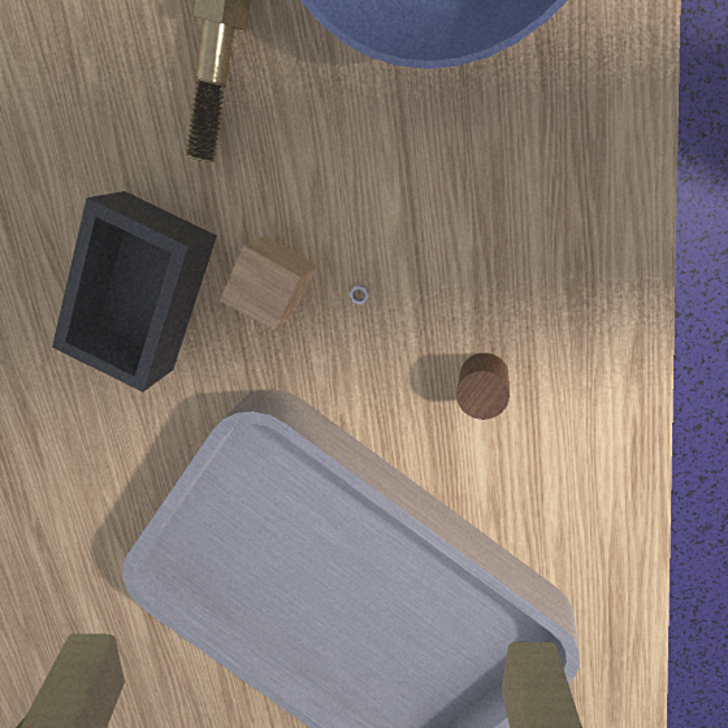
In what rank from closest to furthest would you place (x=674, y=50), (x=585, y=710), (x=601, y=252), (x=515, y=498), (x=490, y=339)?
(x=674, y=50), (x=601, y=252), (x=490, y=339), (x=515, y=498), (x=585, y=710)

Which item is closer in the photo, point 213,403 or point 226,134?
point 226,134

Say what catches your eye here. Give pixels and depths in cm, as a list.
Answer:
- block (268, 282): 32.9 cm
- bolt (212, 70): 31.3 cm
- nut (359, 300): 35.4 cm
- tray (131, 287): 38.1 cm
- cylinder (484, 386): 32.9 cm

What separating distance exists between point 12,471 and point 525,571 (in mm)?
357

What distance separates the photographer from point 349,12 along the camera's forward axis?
284mm

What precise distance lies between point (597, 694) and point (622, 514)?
0.137 m

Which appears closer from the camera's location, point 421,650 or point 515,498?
point 515,498

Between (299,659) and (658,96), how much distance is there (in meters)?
0.411

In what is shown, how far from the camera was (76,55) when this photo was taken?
13.52 inches

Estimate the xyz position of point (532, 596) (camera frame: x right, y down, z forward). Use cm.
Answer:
(9.7, 13.4, 37.1)

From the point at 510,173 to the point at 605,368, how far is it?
11.5 centimetres

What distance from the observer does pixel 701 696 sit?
115.0 centimetres

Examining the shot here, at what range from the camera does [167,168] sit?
0.355 m

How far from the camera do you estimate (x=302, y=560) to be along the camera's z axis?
425 mm

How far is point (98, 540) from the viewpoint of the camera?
1.510 ft

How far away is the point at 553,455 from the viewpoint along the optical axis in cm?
36.6

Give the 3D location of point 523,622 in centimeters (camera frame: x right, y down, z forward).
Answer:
(10.1, 16.3, 40.5)

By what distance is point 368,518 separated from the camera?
1.321 ft
